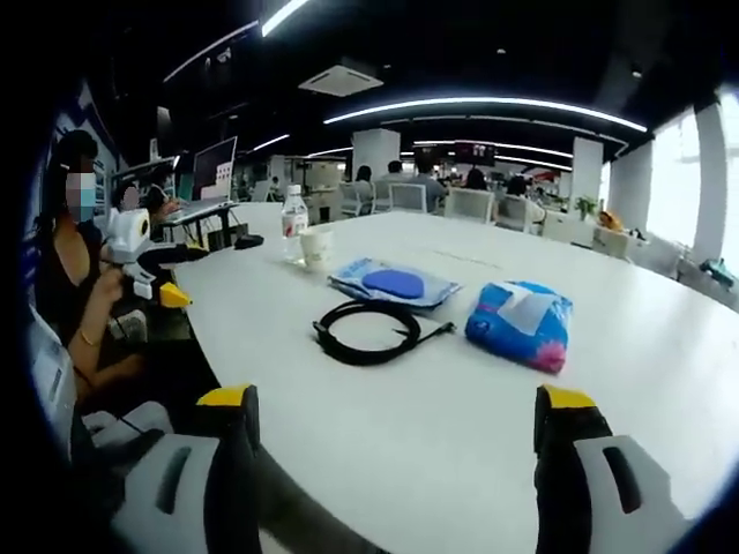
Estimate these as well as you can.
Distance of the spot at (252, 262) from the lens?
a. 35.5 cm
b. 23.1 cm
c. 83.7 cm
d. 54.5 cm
d
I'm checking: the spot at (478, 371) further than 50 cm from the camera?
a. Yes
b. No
b
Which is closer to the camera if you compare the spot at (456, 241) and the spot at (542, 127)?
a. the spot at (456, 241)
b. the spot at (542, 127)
a
